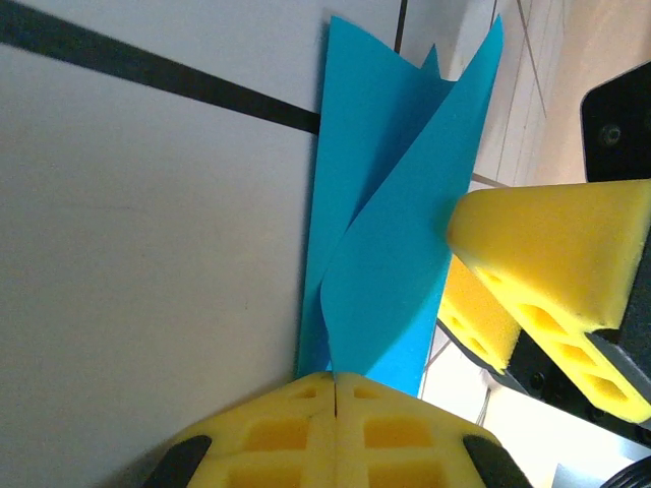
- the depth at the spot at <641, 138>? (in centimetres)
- 14.5 cm.
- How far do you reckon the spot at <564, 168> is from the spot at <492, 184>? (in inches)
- 14.9 in.
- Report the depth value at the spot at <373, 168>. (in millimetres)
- 98 mm.
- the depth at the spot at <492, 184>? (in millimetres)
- 268 mm.
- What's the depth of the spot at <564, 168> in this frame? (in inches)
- 22.2 in.
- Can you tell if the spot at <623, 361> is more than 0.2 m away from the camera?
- No.
